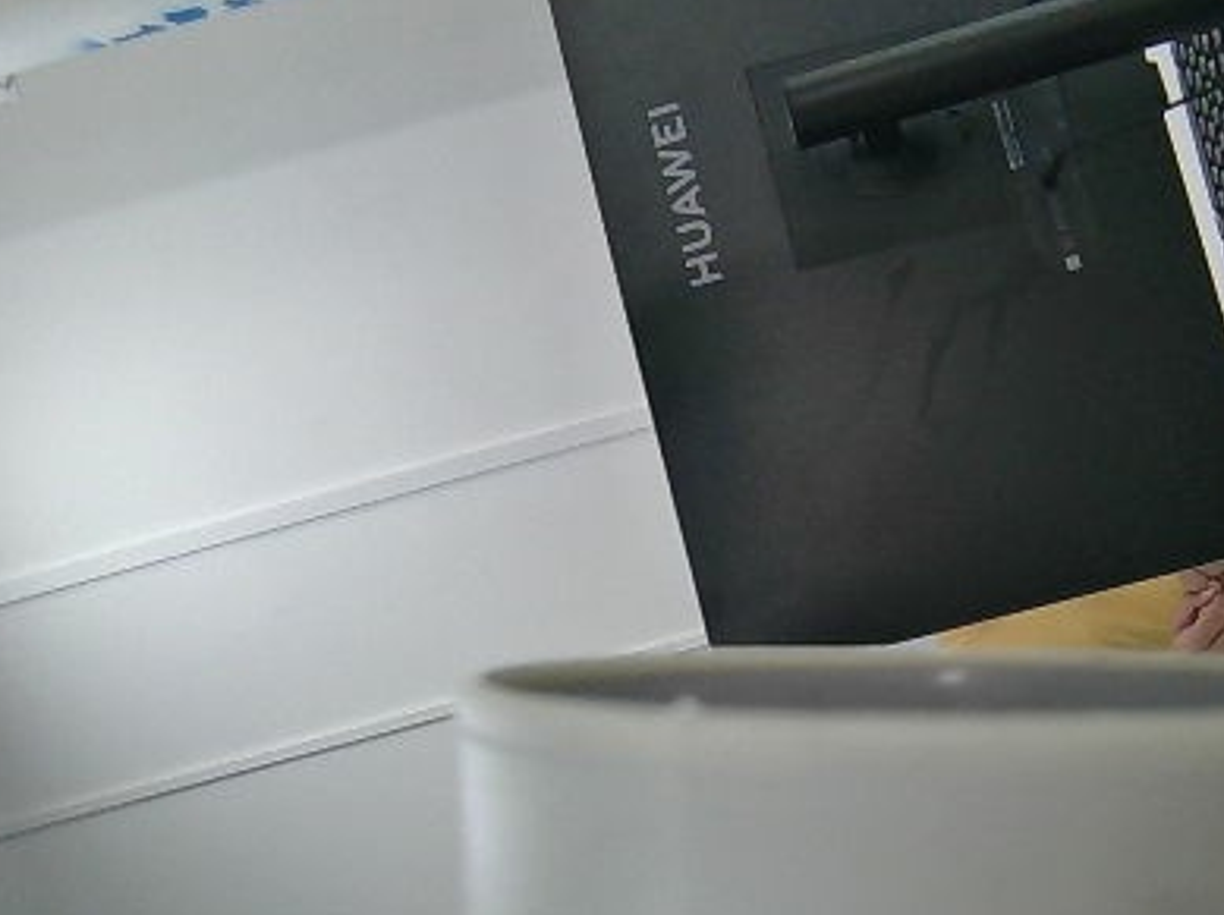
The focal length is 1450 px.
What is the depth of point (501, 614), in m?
2.70
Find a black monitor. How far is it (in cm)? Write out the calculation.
Pixel: (936, 356)
Endpoints: (618, 279), (1164, 141)
Apparent size = sqrt((1164 - 618)^2 + (279 - 141)^2) = 563 px
Real size ≈ 31.0 cm
Depth = focal length * real size / apparent size = 1450 * 31.0 / 563 = 79.8 cm
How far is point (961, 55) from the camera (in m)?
0.72
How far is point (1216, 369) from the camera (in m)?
0.79
